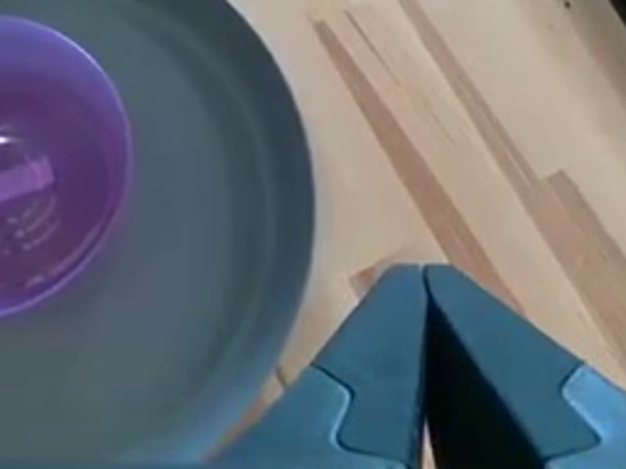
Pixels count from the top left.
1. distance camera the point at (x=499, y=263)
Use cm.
Its depth is about 36.3 centimeters.
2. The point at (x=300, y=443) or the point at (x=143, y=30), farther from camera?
The point at (x=143, y=30) is deeper.
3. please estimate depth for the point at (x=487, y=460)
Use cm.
The depth is 7.5 centimeters.
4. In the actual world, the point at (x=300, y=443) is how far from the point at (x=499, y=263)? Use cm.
31.2 centimeters
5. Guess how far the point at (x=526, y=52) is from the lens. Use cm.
It's about 38.2 centimeters away.
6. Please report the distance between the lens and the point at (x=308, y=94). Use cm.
37.0 centimeters, roughly.
